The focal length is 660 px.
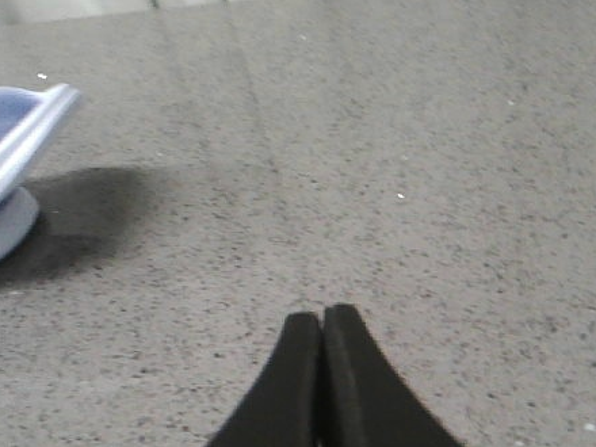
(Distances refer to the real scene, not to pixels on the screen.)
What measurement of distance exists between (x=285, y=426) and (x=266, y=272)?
23.9cm

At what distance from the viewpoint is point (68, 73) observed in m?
0.563

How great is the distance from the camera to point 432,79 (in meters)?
0.422

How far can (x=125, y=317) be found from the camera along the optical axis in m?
0.318

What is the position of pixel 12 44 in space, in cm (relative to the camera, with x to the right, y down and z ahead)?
(-27.5, -17.4, 64.7)

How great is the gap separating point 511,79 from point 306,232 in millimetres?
171

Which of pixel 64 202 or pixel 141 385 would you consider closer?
pixel 141 385

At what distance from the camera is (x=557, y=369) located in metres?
0.243

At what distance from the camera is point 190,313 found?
1.014ft

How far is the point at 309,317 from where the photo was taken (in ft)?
0.363

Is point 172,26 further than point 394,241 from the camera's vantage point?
Yes

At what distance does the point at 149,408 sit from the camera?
27.4cm

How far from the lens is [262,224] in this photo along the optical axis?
0.347 m

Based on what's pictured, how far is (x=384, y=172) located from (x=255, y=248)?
0.082 metres

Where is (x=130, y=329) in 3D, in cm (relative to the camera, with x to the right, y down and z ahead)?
(-7.6, 4.8, 31.0)

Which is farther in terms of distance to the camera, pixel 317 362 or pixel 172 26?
pixel 172 26

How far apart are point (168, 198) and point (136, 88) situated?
0.526ft

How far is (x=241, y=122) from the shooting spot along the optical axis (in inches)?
17.13

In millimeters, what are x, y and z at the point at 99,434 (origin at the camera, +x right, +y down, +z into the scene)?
(-77, 82, 271)

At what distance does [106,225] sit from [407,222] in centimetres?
17.0

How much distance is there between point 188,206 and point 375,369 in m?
0.293

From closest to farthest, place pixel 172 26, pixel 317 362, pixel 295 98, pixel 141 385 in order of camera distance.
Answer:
pixel 317 362 → pixel 141 385 → pixel 295 98 → pixel 172 26

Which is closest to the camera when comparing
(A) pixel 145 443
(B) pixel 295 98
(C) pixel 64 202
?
(A) pixel 145 443
